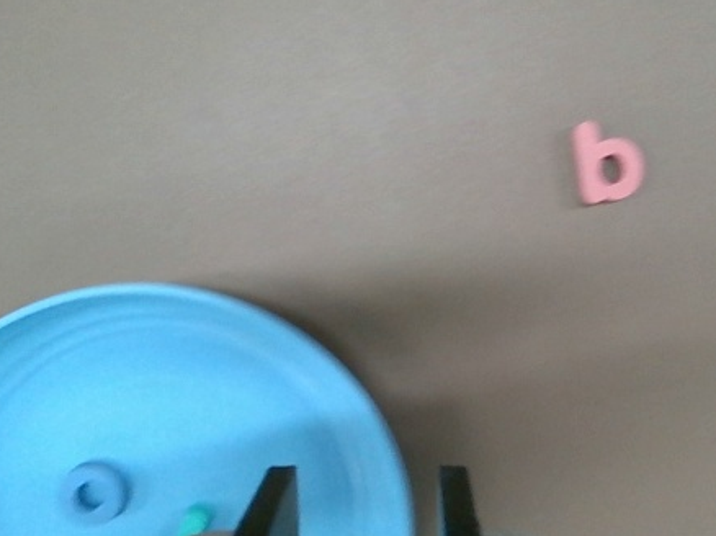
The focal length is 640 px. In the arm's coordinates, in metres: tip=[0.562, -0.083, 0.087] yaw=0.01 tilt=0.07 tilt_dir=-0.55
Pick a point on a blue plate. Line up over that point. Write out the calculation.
Blue plate: pixel (139, 386)
Where the gripper would land: (366, 408)
Offset right in the picture: about -0.089 m
Offset up in the picture: about 0.005 m
Picture right, in the arm's axes = (cos(yaw), sin(yaw)) = (cos(0.01), sin(0.01)) = (1.000, 0.010)
Picture up, in the arm's axes = (-sin(yaw), cos(yaw)) = (-0.010, 1.000)
Move = offset right * picture right + offset up * picture up = -0.089 * (1.000, 0.010) + 0.005 * (-0.010, 1.000) = (-0.089, 0.004) m
New position = tip + move = (0.562, -0.083) + (-0.089, 0.004) = (0.473, -0.079) m
Length of the move = sqrt((-0.089)^2 + 0.004^2) = 0.089 m
Lined up before moving (within 0.02 m)? 0.089 >= 0.02, so no
